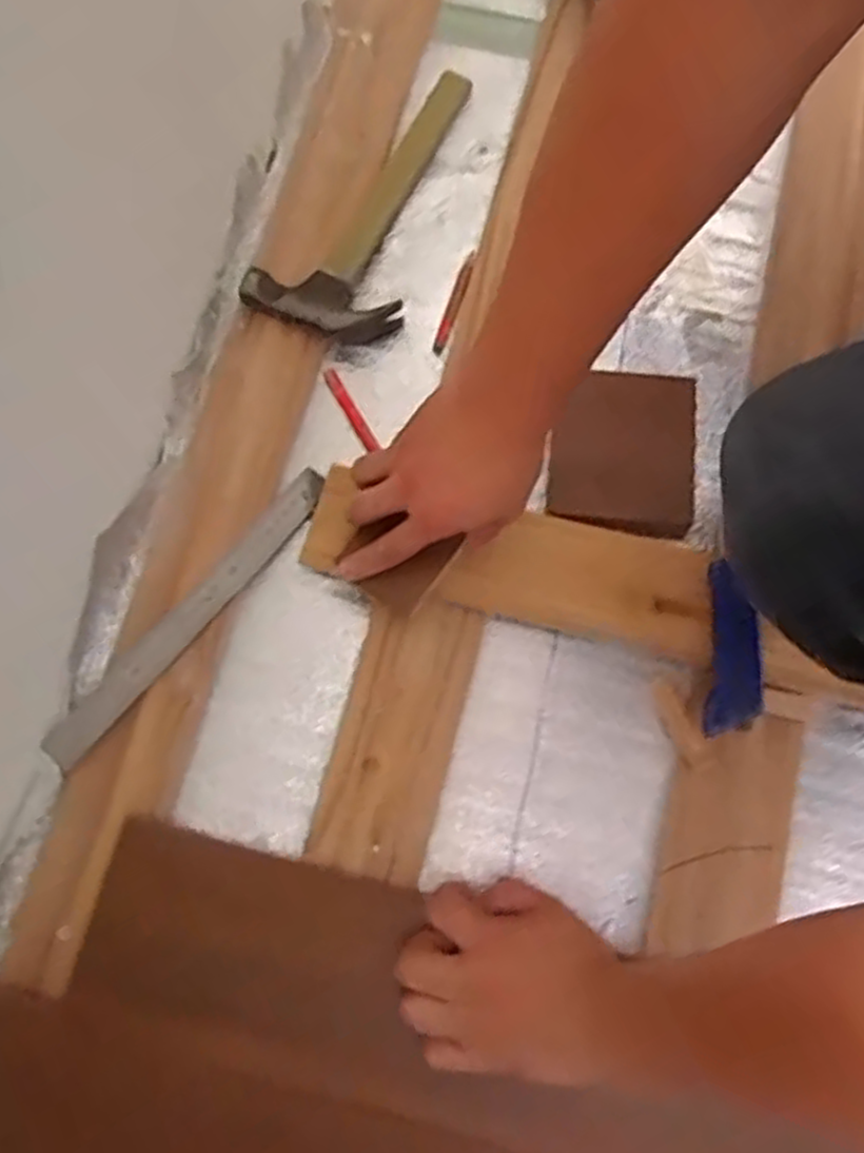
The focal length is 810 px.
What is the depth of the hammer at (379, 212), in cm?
66.9
